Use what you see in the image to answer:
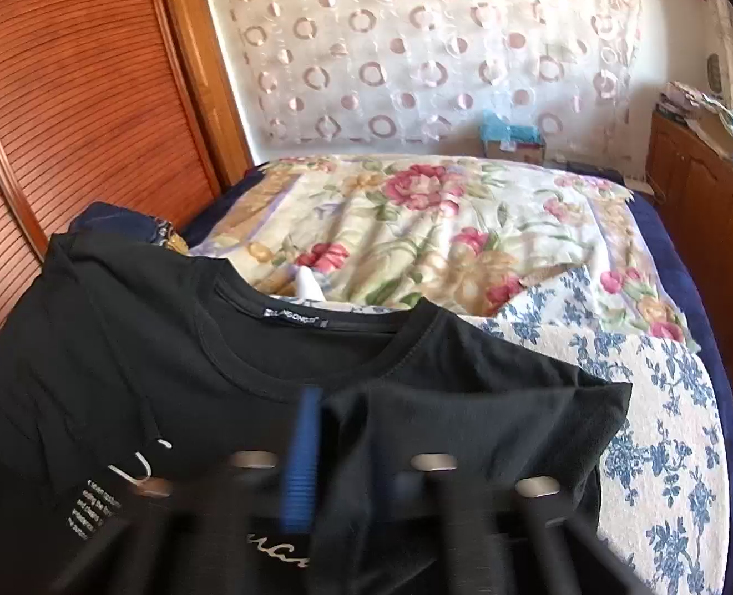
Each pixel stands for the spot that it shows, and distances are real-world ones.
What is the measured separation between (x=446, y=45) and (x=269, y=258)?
141.9cm

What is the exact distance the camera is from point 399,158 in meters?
1.157

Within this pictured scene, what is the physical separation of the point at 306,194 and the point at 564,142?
1.395 meters

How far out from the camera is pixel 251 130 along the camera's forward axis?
6.279 ft

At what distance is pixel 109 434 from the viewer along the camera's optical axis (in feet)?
0.592

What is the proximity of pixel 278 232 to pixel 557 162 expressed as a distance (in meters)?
1.483

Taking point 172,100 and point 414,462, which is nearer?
point 414,462

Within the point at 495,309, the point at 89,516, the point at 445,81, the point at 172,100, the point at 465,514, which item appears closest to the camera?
the point at 465,514

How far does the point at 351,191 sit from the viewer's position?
3.363ft

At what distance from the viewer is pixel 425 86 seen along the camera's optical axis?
1507 mm

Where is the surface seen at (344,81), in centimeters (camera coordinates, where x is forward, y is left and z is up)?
(158.4, 9.7, 117.1)

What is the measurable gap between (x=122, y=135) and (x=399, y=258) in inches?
33.11

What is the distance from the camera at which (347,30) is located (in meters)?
1.369

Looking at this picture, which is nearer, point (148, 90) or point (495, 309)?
point (495, 309)

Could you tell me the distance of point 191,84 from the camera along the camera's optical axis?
891mm

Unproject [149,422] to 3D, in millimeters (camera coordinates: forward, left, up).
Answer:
(194, 152, -88)

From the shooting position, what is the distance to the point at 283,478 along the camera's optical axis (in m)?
0.070

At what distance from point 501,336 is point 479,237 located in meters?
0.571

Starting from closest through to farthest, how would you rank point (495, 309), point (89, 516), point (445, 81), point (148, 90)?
point (89, 516), point (495, 309), point (148, 90), point (445, 81)

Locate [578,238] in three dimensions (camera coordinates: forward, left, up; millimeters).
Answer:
(720, -525, 148)

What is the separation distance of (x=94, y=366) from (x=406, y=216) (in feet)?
2.571

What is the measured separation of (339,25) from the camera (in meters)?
1.353

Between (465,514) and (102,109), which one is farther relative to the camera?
(102,109)
